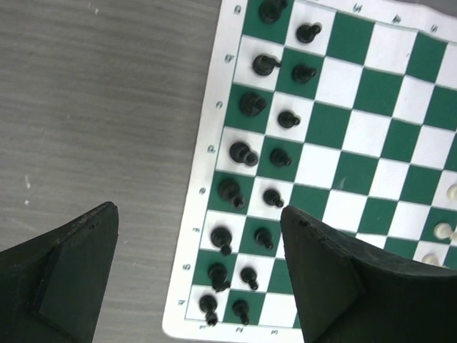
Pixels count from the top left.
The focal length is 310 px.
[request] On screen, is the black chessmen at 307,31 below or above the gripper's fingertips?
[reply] Above.
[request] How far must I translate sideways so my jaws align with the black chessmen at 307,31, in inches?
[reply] Right by 3.4 inches.
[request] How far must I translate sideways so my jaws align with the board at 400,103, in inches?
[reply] Right by 7.1 inches.
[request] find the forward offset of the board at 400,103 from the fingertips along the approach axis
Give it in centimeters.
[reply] Around 14.3 centimeters.
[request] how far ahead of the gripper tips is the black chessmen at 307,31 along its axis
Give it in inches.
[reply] Around 6.3 inches.
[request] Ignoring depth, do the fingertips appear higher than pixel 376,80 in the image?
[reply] No.
